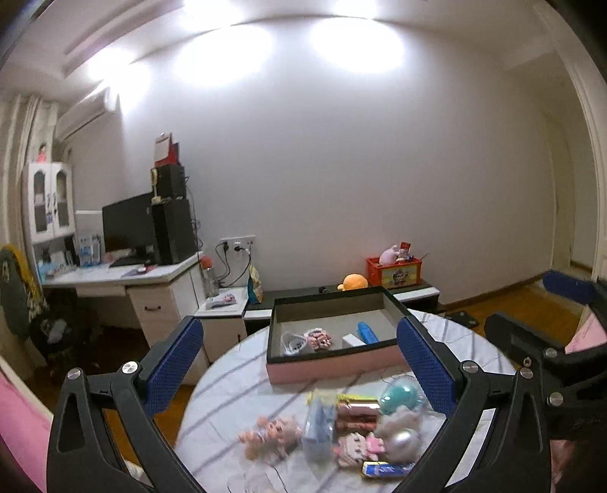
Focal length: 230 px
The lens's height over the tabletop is 0.289 m.
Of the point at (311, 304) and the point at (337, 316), the point at (311, 304) is higher.
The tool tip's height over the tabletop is 0.227 m.
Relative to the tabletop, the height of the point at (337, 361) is 0.035 m.
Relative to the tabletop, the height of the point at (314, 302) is 0.038 m.
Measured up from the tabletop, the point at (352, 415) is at 0.030 m.
